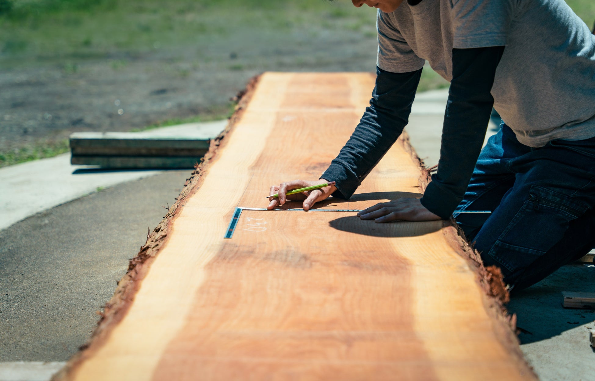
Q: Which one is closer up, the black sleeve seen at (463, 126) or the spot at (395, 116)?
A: The black sleeve seen at (463, 126)
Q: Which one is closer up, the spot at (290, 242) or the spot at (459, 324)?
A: The spot at (459, 324)
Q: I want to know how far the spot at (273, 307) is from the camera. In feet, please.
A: Around 5.0 feet
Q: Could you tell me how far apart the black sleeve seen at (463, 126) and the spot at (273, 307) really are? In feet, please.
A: Around 1.9 feet
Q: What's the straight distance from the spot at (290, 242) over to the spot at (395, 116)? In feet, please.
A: Around 1.7 feet
